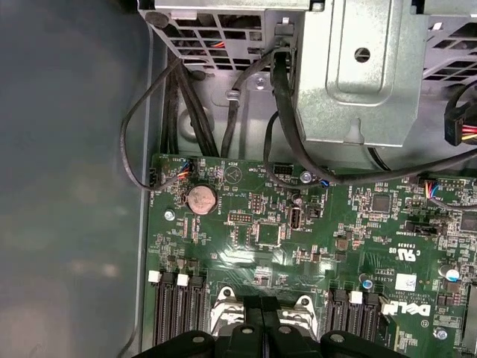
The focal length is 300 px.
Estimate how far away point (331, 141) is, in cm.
12.1
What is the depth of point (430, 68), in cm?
17.4
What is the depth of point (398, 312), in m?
0.203
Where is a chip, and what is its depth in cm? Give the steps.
Pixel: (381, 201)
Edge pixels: (371, 202), (390, 204)
Size in the image = √((390 − 371)² + (204 − 202)²) = 19 px
True size ≈ 1.2 cm
Distance from the camera = focal length × true size / size in the image = 300 × 1.2 / 19 = 18.9 cm
